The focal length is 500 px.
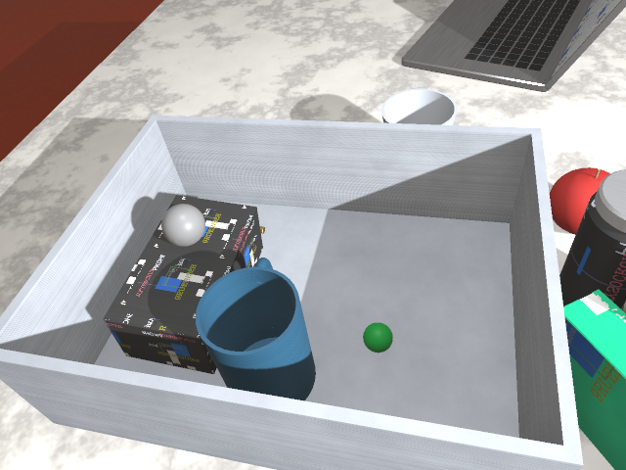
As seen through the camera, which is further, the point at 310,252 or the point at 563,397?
the point at 310,252

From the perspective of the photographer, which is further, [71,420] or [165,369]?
[165,369]

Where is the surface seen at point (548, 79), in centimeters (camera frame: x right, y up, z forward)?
(33.0, 21.8, 69.7)

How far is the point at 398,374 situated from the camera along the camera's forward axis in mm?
433

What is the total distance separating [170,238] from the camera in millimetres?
451

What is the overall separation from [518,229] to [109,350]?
1.354 ft

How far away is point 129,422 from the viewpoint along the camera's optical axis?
389mm

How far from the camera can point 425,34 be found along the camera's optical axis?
0.828m

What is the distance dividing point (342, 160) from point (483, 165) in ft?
0.464

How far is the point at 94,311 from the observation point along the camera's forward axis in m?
0.470

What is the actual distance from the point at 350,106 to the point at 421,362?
1.386ft

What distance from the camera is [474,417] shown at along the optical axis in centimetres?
40.0

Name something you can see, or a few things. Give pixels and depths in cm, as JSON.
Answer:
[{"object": "mug", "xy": [252, 324], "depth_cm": 44.7}, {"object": "laptop", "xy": [512, 39], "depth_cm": 78.3}, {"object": "ball", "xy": [378, 337], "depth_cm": 43.3}]

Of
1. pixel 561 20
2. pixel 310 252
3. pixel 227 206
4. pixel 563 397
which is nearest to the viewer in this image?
pixel 563 397

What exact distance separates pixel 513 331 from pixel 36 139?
72.6cm

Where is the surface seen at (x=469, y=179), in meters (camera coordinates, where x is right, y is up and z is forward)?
(0.160, 0.056, 0.506)

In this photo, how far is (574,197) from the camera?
0.481 m

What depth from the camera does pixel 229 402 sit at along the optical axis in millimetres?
310
